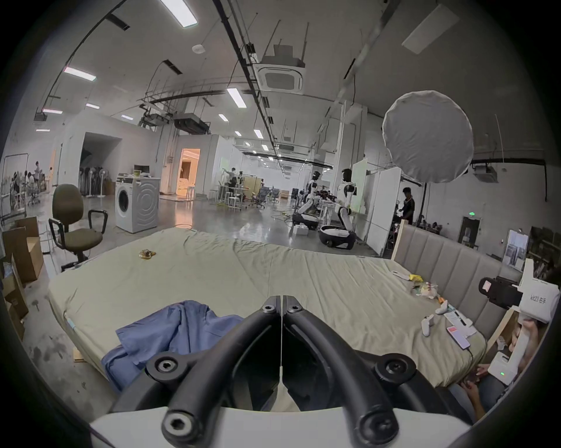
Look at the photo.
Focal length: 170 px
Prompt: Could you estimate how far the spot at pixel column 352, row 231 is from the camera, in centimeters?
Response: 313 centimetres.

Prompt: Could you work out the distance between the spot at pixel column 263, row 213 and the spot at pixel column 352, row 231, in centimeters?
Response: 333 centimetres.

Prompt: distance the spot at pixel column 241, row 112 and the spot at pixel column 261, row 172
In centimeters, please.
Response: 315 centimetres.

Prompt: What distance separates the spot at pixel column 220, row 240 from the spot at pixel column 316, row 164, in centimeters?
Response: 721 centimetres.

Prompt: Which is further off, the spot at pixel column 220, row 240 or the spot at pixel column 263, row 213?
Response: The spot at pixel column 263, row 213.

Prompt: 390 centimetres: is the spot at pixel column 241, row 112 farther than that from the camera? Return a boolean.
Response: True

